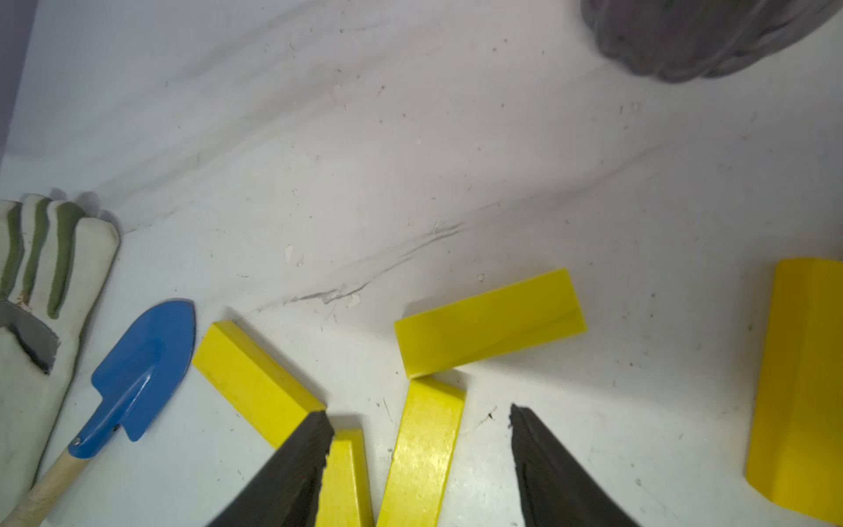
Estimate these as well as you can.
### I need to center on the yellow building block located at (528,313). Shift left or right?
right

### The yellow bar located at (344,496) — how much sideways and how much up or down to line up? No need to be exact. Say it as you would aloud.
left forty millimetres and down ninety millimetres

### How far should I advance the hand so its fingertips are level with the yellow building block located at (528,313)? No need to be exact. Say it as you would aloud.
fifty-six millimetres

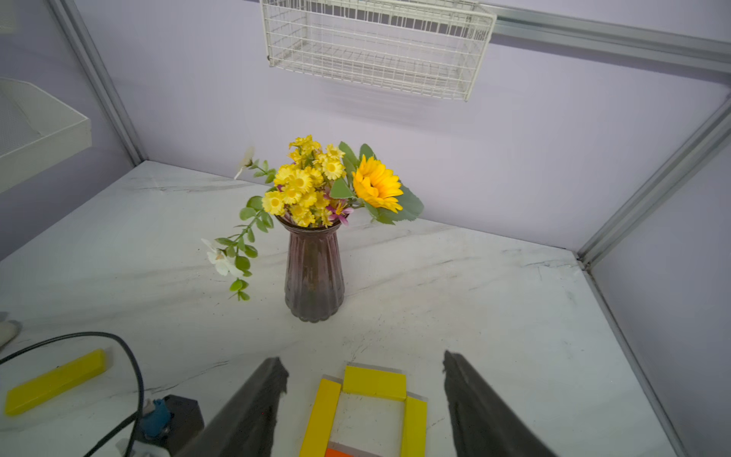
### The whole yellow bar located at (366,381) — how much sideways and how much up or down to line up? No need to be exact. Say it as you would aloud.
right six millimetres and down two hundred sixty-seven millimetres

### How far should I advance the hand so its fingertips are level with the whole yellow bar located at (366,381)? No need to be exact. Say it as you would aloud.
one hundred seventy-five millimetres

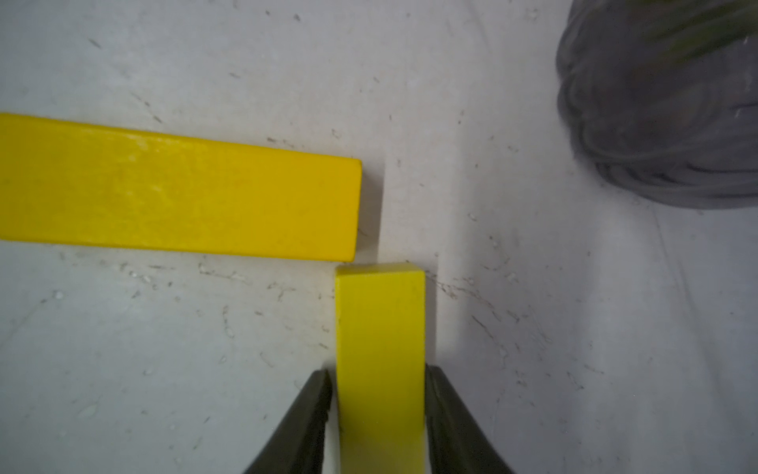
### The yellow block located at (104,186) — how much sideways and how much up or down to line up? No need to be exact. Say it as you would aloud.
left seventy-one millimetres and up sixty-seven millimetres

